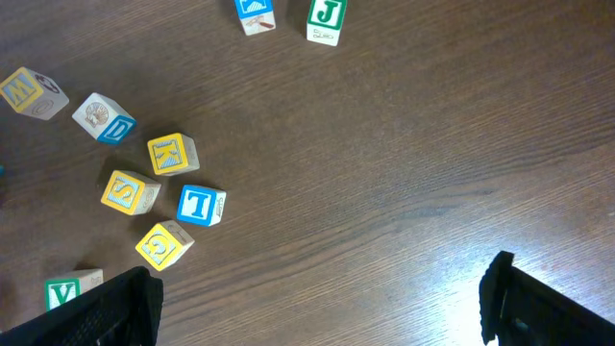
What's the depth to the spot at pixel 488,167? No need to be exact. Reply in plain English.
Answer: The spot at pixel 488,167 sits 30 cm from the camera.
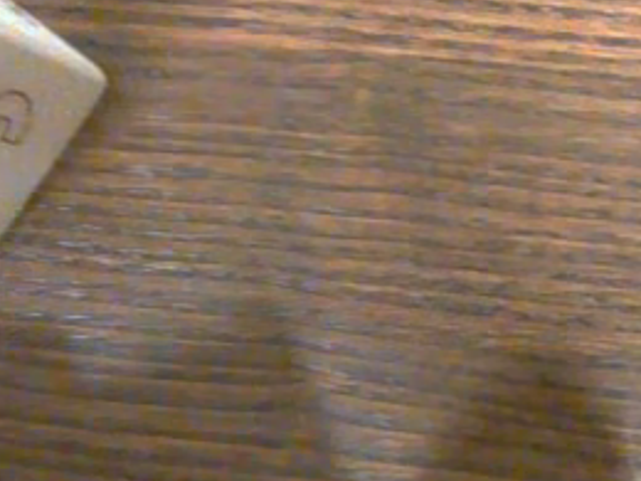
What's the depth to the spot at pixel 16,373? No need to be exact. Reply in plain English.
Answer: The spot at pixel 16,373 sits 12 cm from the camera.
